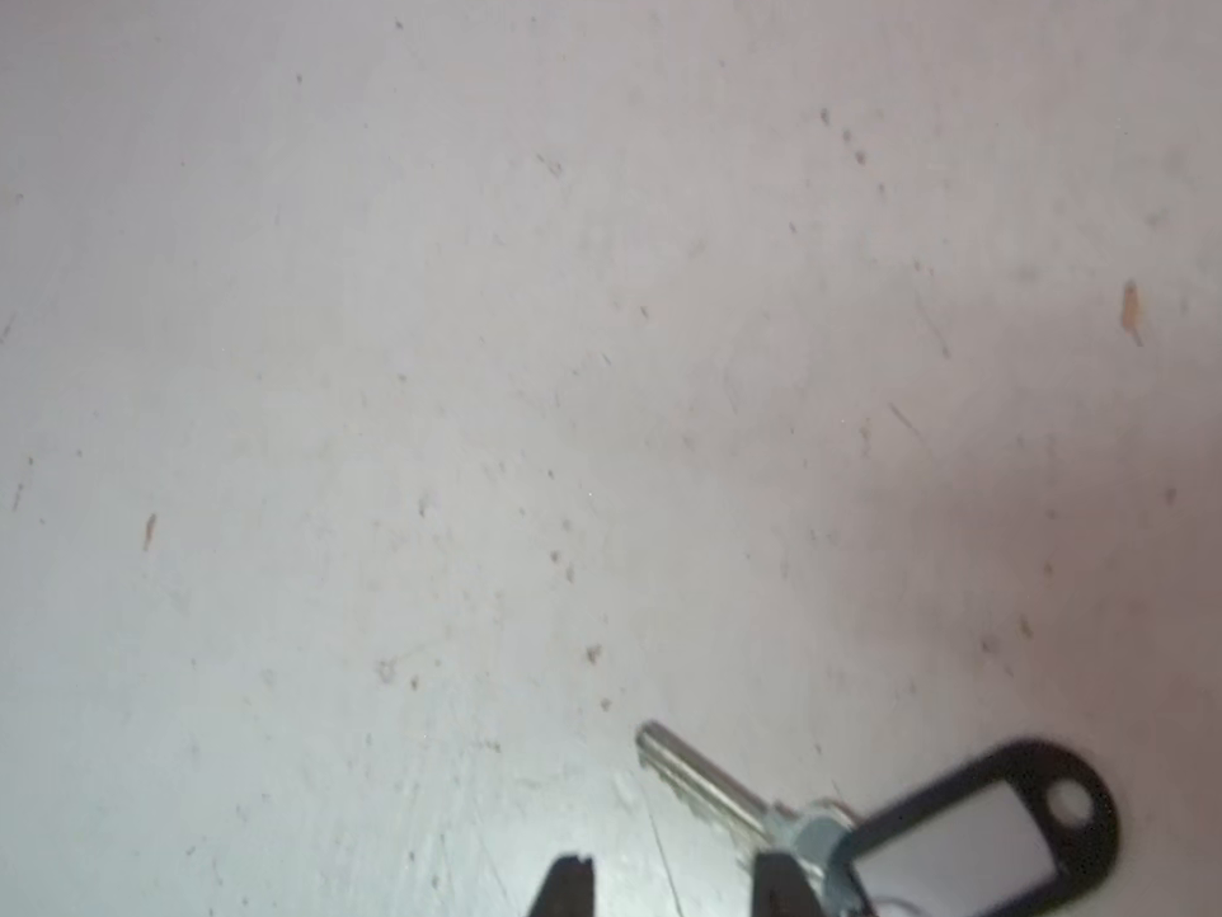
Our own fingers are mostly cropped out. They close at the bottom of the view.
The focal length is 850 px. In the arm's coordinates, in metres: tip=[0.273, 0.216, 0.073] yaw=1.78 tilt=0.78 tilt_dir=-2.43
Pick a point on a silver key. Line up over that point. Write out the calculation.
Silver key: pixel (713, 802)
Where the gripper would land: (822, 797)
Gap right in the picture ≈ -0.021 m
Gap up in the picture ≈ -0.003 m
Picture right, in the arm's axes = (cos(yaw), sin(yaw)) = (cos(1.78), sin(1.78)) = (-0.208, 0.978)
Picture up, in the arm's axes = (-sin(yaw), cos(yaw)) = (-0.978, -0.208)
Move = gap right × picture right + gap up × picture up = -0.021 × (-0.208, 0.978) + (-0.003) × (-0.978, -0.208) = (0.007, -0.020) m
Goal = tip + move = (0.273, 0.216) + (0.007, -0.020) = (0.280, 0.196) m
Distance to move = √(0.007² + (-0.020)²) = 0.021 m
Lined up already (within 0.02 m)? 0.021 ≥ 0.02, so no
